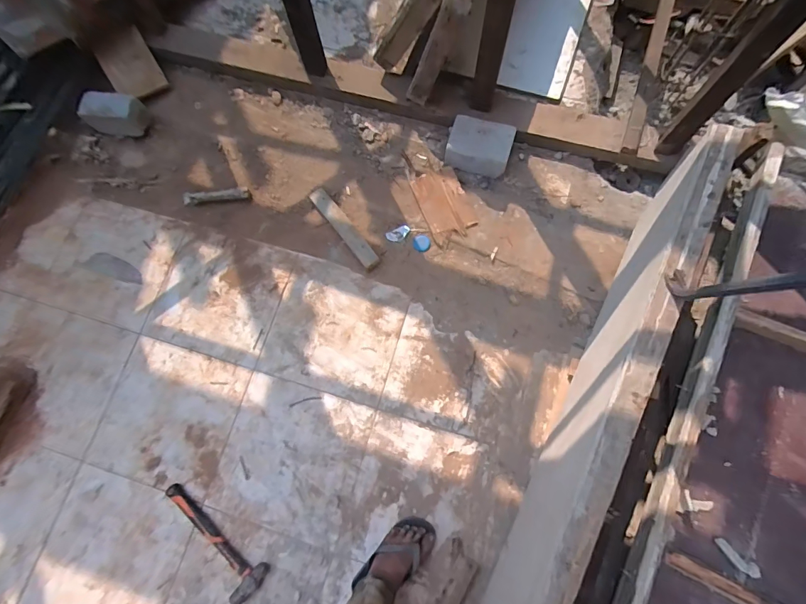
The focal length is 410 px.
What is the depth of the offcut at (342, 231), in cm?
133.3
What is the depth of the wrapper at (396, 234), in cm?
135.3
